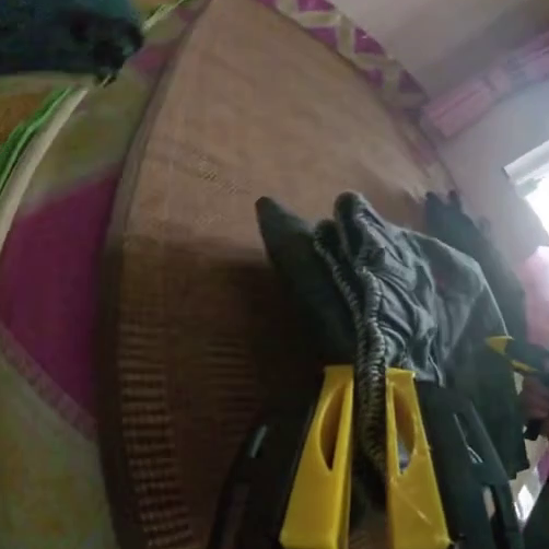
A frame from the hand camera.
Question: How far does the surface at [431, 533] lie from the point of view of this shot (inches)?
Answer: 1.7 inches

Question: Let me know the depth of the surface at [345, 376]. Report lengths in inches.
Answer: 4.1 inches

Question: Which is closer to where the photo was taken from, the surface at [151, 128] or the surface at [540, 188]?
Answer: the surface at [151, 128]

